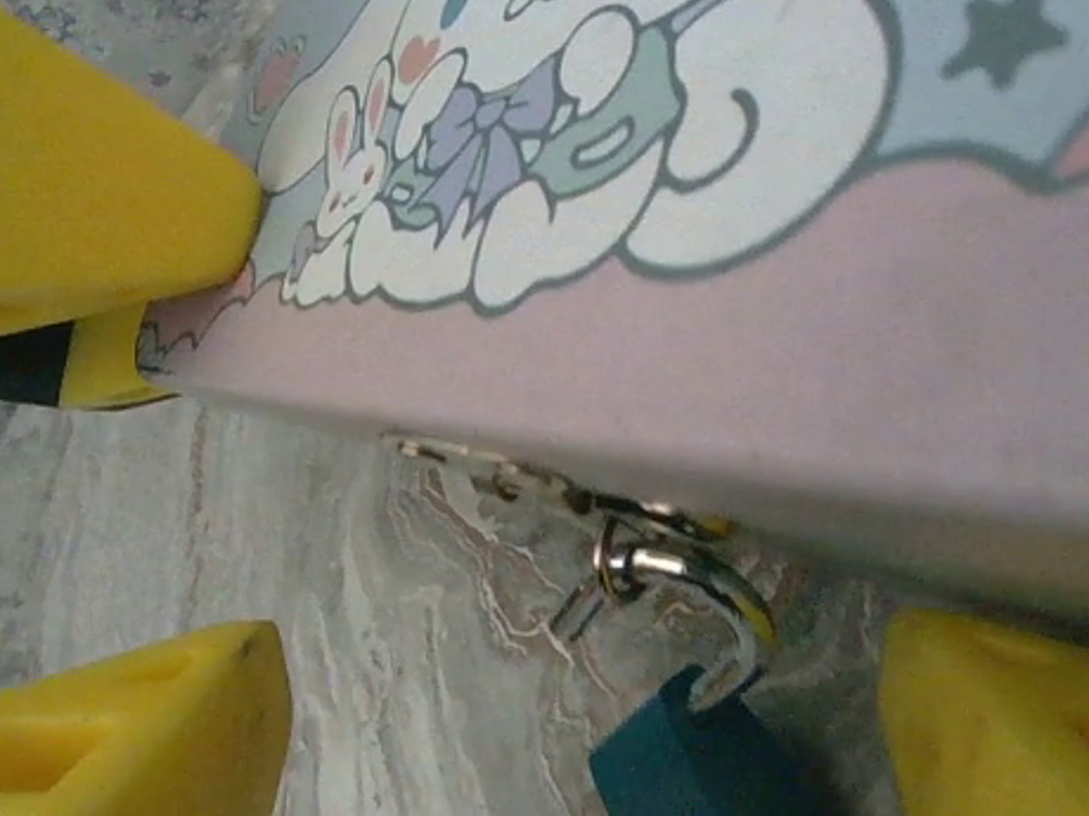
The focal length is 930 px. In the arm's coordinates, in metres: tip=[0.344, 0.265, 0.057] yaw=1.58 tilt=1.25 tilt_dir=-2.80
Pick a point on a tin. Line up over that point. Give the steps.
Tin: at (950, 53)
Where the gripper would land: (692, 693)
Offset right in the picture ≈ 0.061 m
Offset up in the picture ≈ 0.007 m
Picture right, in the arm's axes = (cos(yaw), sin(yaw)) = (cos(1.58), sin(1.58)) = (-0.009, 1.000)
Picture up, in the arm's axes = (-sin(yaw), cos(yaw)) = (-1.000, -0.009)
Move = offset right × picture right + offset up × picture up = 0.061 × (-0.009, 1.000) + 0.007 × (-1.000, -0.009) = (-0.008, 0.061) m
New position = tip + move = (0.344, 0.265) + (-0.008, 0.061) = (0.336, 0.326) m
Length of the move = √((-0.008)² + 0.061²) = 0.062 m
Lined up before the move (within 0.02 m)? 0.062 ≥ 0.02, so no
